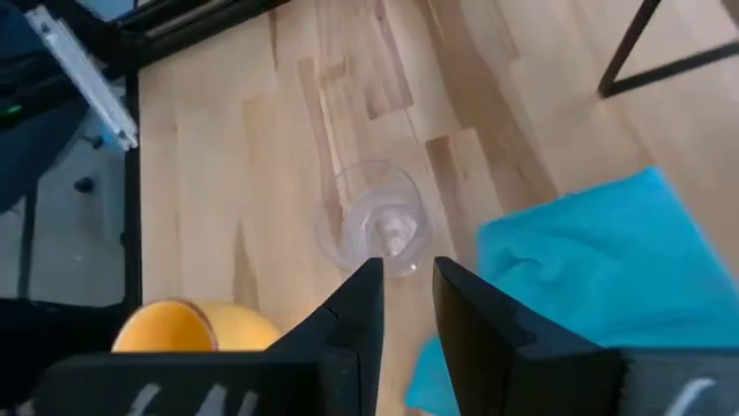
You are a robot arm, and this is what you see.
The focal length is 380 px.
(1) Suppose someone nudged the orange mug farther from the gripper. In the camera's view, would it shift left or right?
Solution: Left.
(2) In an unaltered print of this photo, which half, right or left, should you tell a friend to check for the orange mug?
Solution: Left.
